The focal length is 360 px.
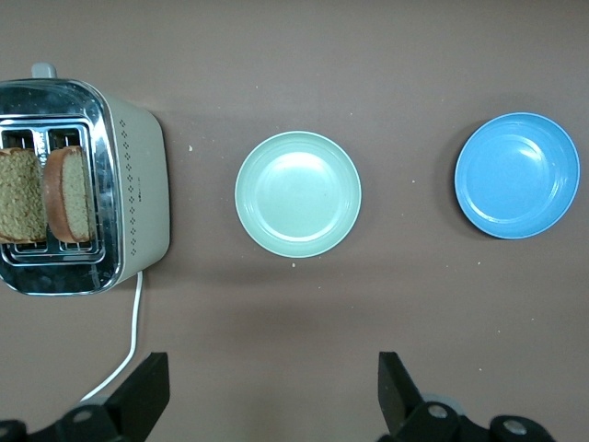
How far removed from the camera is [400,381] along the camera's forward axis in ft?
0.403

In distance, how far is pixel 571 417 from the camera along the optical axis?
2.071 feet

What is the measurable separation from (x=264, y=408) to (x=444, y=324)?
348 mm

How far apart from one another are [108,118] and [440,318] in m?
0.578

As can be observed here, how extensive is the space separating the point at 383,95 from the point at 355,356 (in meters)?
0.440

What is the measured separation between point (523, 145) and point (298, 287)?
42.9 cm

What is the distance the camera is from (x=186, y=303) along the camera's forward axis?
23.88 inches

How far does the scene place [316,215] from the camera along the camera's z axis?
1.905ft

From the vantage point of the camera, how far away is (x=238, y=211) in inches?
22.16

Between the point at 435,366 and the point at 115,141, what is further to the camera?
the point at 435,366

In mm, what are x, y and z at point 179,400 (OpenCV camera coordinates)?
(-211, 312, 630)

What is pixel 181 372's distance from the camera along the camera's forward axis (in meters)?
0.623

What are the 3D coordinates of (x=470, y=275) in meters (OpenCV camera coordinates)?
(0.293, 0.086, 0.599)

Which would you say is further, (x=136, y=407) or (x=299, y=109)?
(x=299, y=109)

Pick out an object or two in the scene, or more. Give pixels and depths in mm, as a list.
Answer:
- mint-green plate (296, 193): 577 mm
- blue plate (517, 176): 568 mm

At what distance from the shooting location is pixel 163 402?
0.474ft

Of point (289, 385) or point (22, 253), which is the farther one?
point (289, 385)

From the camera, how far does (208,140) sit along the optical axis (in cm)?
57.2
